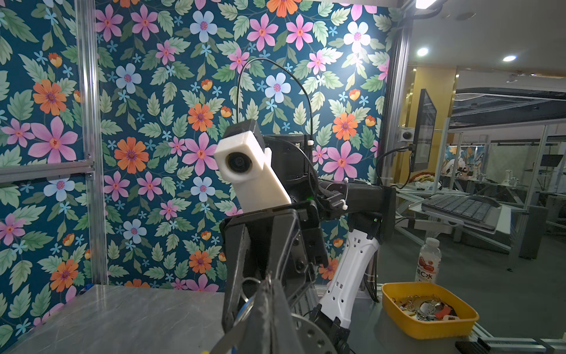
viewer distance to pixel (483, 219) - 0.499 metres
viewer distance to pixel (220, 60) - 0.662 metres
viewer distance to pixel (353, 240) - 0.470 metres
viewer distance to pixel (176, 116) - 0.687 metres
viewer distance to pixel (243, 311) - 0.118 metres
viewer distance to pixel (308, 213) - 0.196 metres
